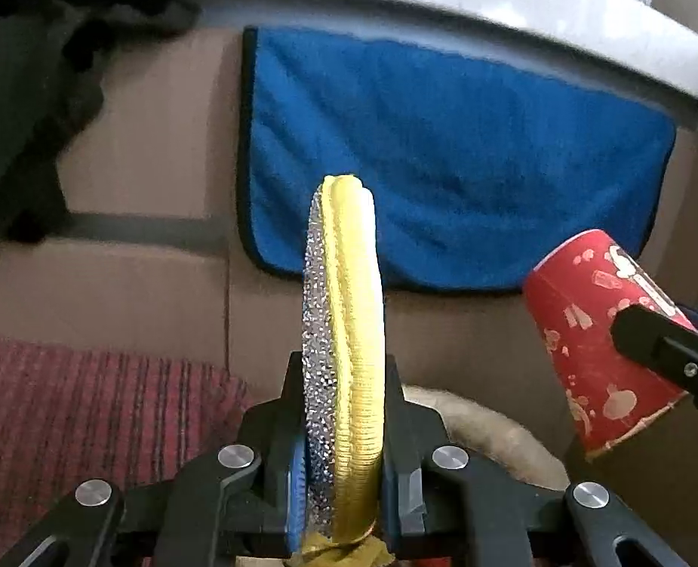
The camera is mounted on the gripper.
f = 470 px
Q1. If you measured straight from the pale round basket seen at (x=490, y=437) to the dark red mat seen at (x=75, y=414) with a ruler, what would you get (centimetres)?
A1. approximately 30.7 cm

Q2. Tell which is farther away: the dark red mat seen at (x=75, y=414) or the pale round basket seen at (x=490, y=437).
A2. the pale round basket

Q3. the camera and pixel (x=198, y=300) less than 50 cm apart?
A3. yes

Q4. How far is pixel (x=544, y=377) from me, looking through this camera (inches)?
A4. approximately 17.5 in

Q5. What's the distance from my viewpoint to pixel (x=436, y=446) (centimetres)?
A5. approximately 8.3 cm

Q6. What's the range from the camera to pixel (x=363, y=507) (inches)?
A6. approximately 3.2 in

